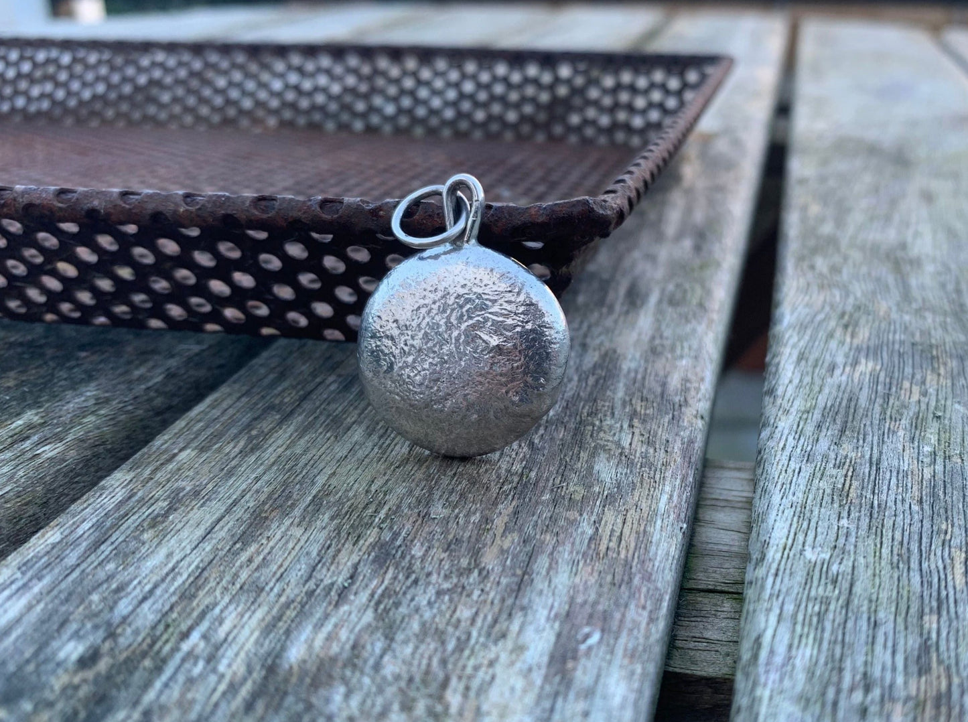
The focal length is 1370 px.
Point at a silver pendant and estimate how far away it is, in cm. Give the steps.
Location: (460, 337)
Opposite edges: (448, 180), (473, 455)
Size in pixels = sqrt((473 - 448)**2 + (455 - 180)**2) = 276 px
True size ~ 2.6 cm
Depth = focal length * true size / size in pixels = 1370 * 2.6 / 276 = 12.9 cm
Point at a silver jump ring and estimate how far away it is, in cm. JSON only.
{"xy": [447, 215], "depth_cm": 13.2}
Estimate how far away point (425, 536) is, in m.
0.129
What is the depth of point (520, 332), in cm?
12.9
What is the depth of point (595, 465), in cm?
14.0
